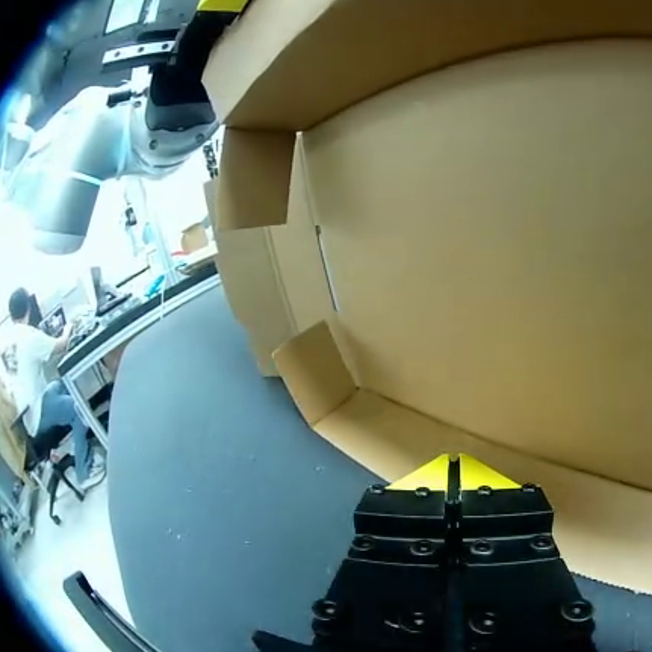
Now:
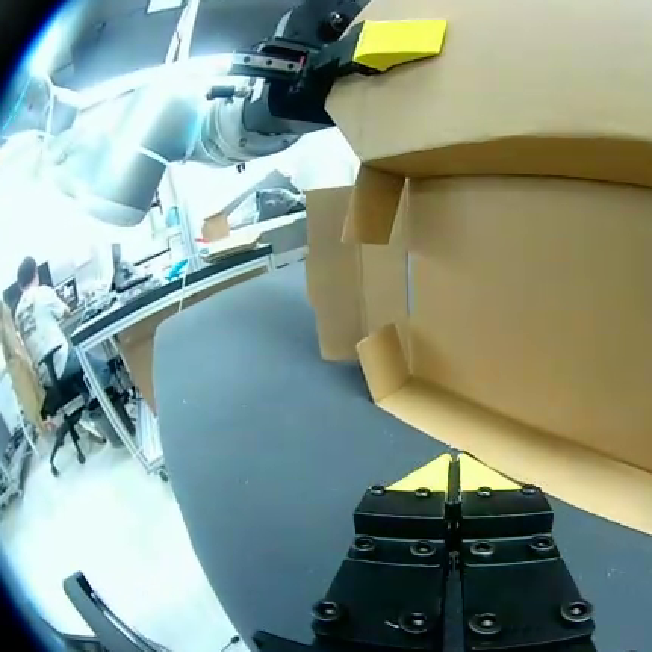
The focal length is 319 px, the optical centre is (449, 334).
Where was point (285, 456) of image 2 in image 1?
[209, 501]
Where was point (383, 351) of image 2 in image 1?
[312, 360]
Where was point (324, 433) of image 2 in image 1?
[251, 471]
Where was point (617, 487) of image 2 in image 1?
[645, 537]
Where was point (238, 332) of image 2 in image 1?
[190, 348]
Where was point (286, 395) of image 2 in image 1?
[220, 421]
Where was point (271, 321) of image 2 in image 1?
[223, 332]
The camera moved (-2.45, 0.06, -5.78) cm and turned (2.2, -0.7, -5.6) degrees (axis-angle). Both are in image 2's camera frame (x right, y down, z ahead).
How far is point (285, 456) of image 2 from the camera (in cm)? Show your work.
In image 1: (209, 501)
Lens distortion: too large to triangulate
Depth ≈ 16.1 cm
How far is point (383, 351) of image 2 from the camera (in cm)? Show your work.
In image 1: (312, 360)
Lens distortion: too large to triangulate
Depth ≈ 20.7 cm
